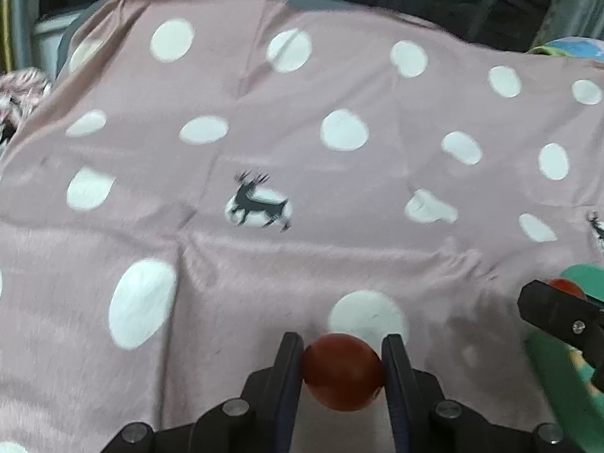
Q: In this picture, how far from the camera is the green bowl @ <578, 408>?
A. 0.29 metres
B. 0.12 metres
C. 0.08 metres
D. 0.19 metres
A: D
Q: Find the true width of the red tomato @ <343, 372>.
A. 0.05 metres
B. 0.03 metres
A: B
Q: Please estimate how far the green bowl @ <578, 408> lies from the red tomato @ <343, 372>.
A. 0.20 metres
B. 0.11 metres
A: A
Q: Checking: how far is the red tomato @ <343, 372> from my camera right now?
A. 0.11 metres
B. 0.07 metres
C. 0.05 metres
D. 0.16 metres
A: A
